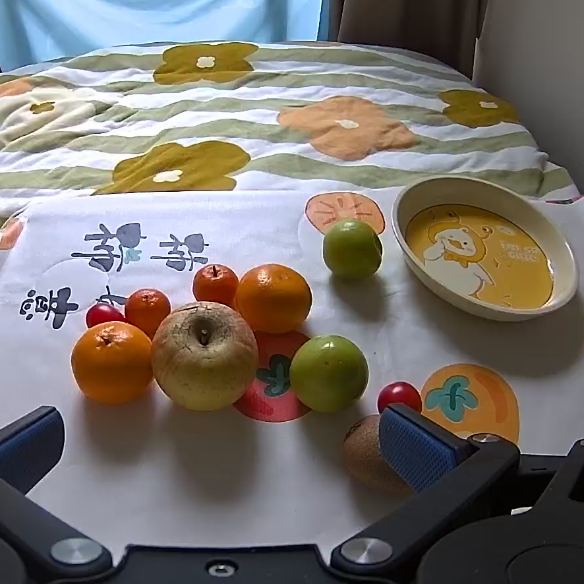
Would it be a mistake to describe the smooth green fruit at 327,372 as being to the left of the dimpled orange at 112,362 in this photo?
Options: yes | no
yes
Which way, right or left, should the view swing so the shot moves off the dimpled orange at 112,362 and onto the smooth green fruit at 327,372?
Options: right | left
right
